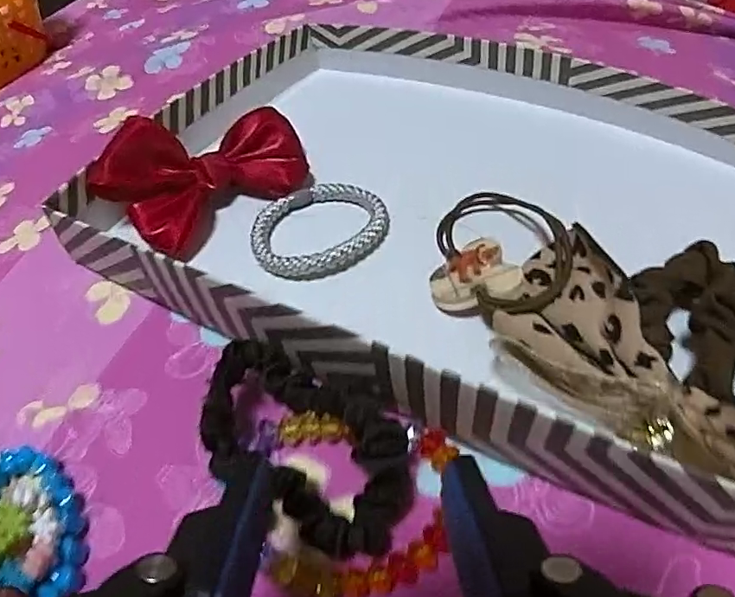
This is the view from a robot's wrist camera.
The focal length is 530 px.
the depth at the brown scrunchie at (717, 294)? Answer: That's 5.7 in.
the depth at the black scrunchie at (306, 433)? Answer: That's 6.2 in.
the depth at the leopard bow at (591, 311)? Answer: That's 6.1 in.
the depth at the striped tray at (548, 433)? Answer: That's 4.7 in.
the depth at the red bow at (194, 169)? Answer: That's 9.4 in.
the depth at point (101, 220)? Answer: That's 9.4 in.
